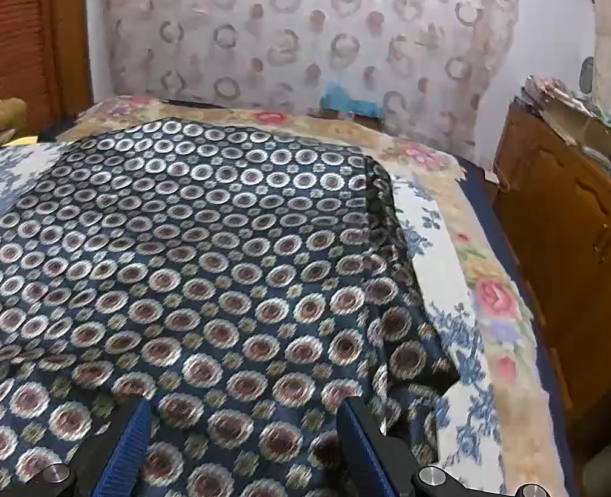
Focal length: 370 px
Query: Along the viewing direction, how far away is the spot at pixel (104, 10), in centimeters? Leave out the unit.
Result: 169.8
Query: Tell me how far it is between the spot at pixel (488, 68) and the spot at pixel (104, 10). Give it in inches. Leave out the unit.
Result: 86.6
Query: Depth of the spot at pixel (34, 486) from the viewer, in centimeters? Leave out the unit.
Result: 4.9
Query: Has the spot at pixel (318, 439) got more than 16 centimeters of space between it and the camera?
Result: no
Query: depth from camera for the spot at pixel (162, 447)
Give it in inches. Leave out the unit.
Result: 4.5
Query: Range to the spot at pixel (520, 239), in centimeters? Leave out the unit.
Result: 160.7
